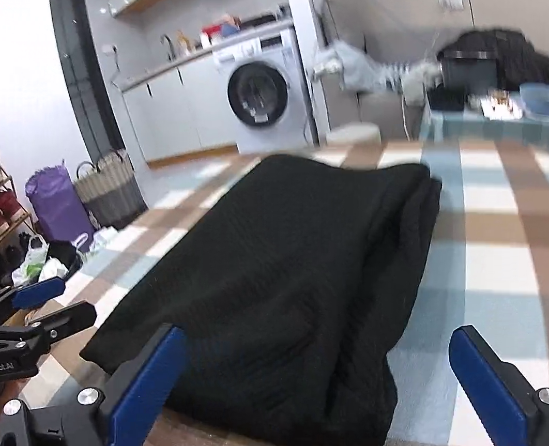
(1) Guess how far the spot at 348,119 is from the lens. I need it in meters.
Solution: 1.84 meters
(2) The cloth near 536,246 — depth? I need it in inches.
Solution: 9 inches
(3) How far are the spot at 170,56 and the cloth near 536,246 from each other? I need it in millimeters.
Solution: 3623 millimeters
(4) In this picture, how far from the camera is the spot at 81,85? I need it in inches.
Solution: 99 inches
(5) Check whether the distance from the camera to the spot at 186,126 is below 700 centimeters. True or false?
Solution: true
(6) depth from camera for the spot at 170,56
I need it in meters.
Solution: 3.00 meters
